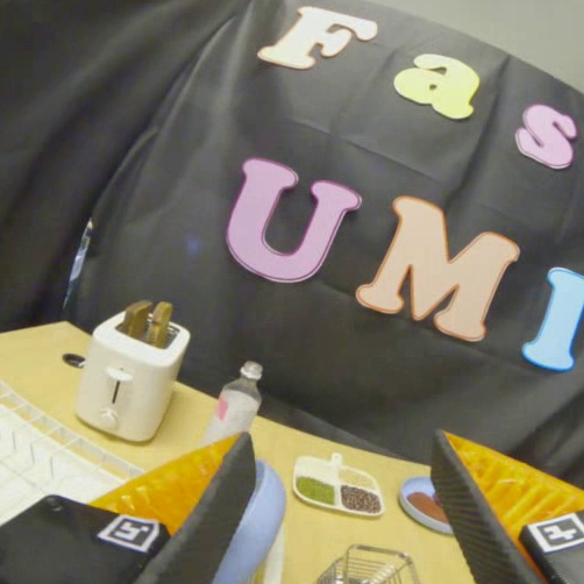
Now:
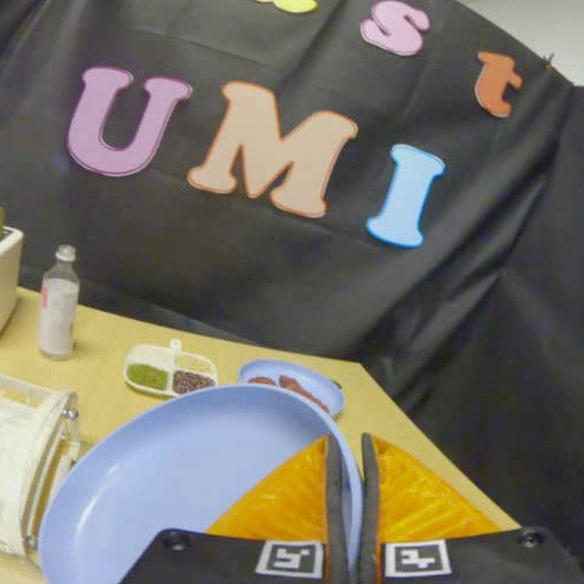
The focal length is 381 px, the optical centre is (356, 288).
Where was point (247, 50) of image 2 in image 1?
[412, 160]
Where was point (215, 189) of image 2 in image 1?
[382, 308]
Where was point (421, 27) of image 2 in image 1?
[570, 135]
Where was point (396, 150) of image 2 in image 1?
[552, 273]
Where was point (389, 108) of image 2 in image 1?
[547, 229]
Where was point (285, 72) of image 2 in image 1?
[451, 188]
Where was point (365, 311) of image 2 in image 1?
[514, 431]
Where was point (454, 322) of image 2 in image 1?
out of view
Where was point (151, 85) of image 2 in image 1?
[319, 189]
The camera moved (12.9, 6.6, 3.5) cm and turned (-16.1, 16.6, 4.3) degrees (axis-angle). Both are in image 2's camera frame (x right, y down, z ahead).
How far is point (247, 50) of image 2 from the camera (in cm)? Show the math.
Same point in image 1: (412, 160)
Lens distortion: too large to triangulate
Estimated depth ~ 75.1 cm
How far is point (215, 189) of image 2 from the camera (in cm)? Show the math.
Same point in image 1: (382, 308)
Lens distortion: too large to triangulate
Estimated depth ~ 81.4 cm
